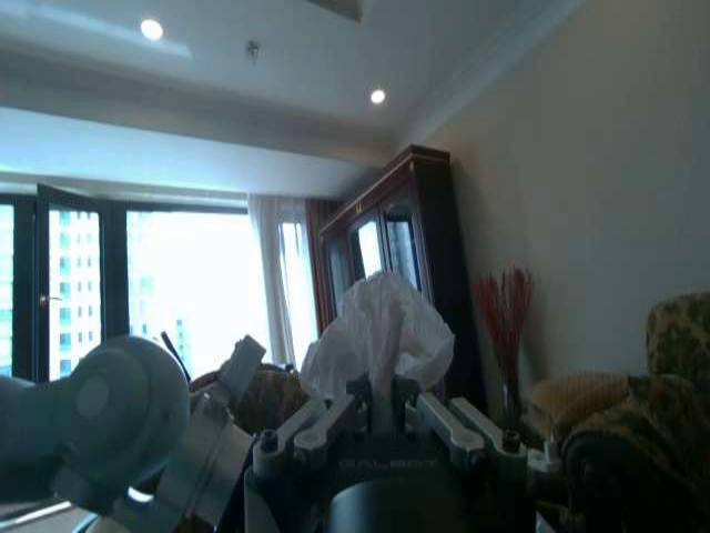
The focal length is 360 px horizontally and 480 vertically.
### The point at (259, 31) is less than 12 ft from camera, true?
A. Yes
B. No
A

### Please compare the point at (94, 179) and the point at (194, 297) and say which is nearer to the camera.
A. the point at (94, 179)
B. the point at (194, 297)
A

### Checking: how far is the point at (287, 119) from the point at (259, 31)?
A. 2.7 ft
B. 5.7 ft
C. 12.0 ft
A

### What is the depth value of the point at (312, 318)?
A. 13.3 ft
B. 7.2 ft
A

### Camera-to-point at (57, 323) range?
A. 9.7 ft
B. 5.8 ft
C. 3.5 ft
A

